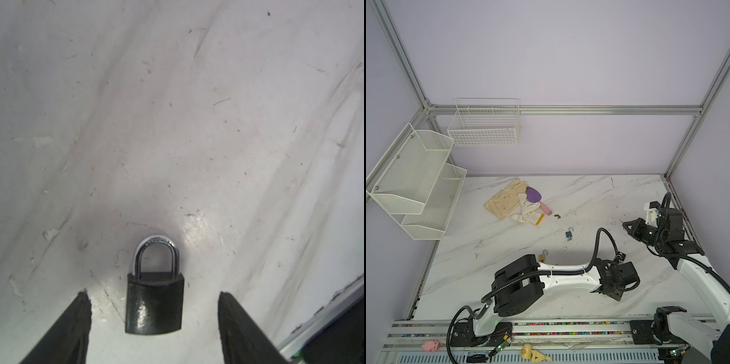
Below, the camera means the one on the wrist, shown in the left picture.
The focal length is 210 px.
(1) Is the closest approach of the TCP's axis to the black padlock near 155,306 within 0.04 meters?
Solution: Yes.
